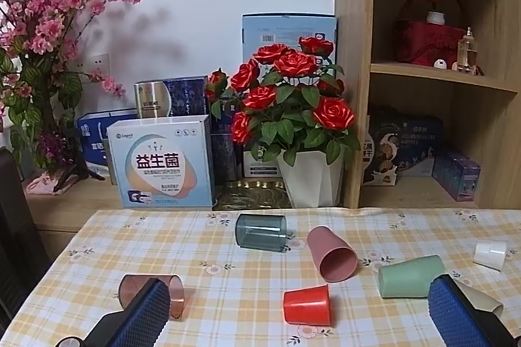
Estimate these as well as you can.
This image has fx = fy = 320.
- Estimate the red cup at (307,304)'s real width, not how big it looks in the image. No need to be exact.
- Roughly 0.07 m.
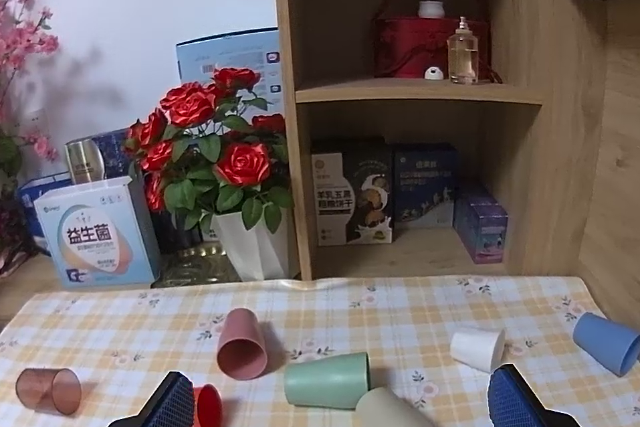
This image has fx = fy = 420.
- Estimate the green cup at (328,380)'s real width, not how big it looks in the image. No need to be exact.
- Roughly 0.07 m.
